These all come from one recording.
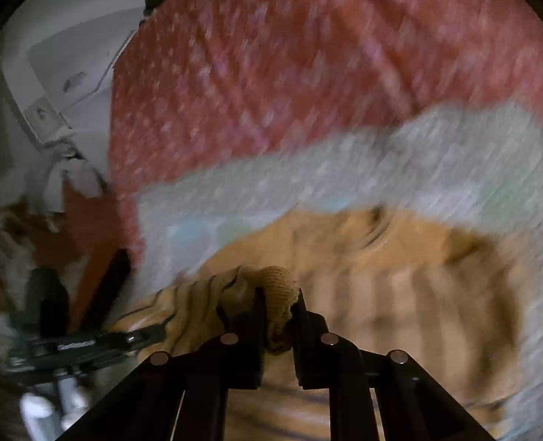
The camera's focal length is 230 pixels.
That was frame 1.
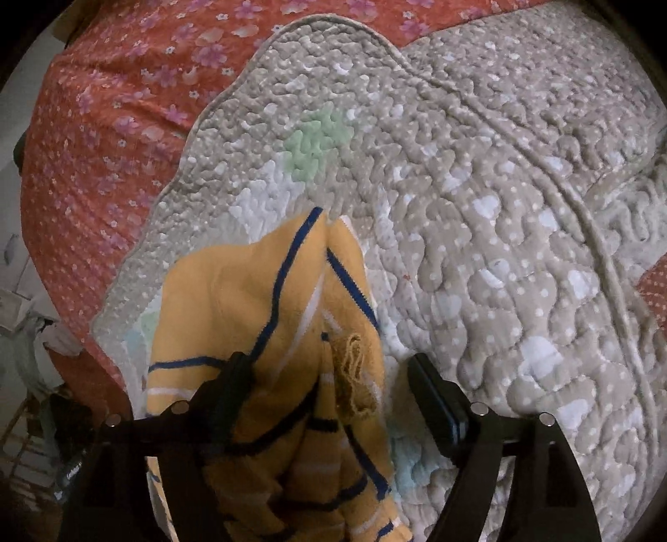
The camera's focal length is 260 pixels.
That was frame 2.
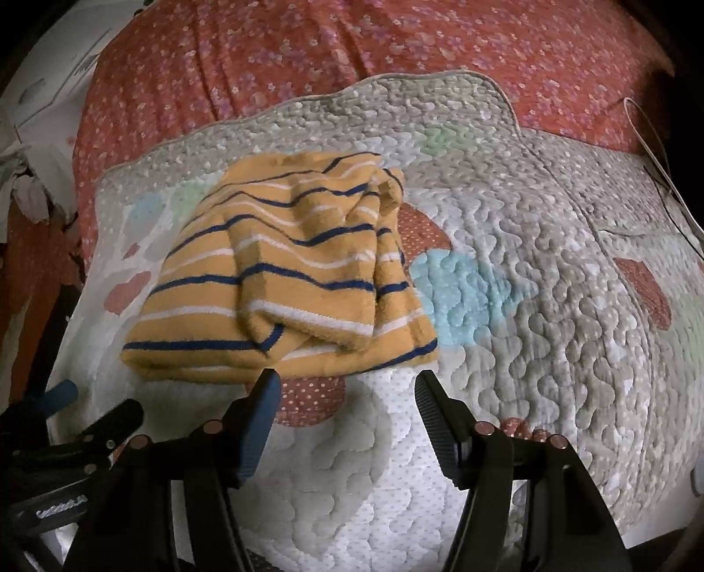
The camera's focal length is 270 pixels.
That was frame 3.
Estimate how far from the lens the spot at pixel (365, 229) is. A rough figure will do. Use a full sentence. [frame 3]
The camera sees the spot at pixel (365, 229) at a depth of 161 mm.
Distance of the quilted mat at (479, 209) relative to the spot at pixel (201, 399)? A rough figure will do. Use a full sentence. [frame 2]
Measured in 3D, the distance from the spot at pixel (201, 399) to the quilted mat at (479, 209) is 135 mm.
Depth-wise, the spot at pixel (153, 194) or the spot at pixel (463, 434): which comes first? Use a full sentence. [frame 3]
Depth-wise, of the spot at pixel (153, 194) and the spot at pixel (463, 434), the nearer is the spot at pixel (463, 434).
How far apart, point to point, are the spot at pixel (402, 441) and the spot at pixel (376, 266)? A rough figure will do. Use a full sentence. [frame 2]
The distance of the spot at pixel (402, 441) from the spot at pixel (376, 266) is about 90 mm.
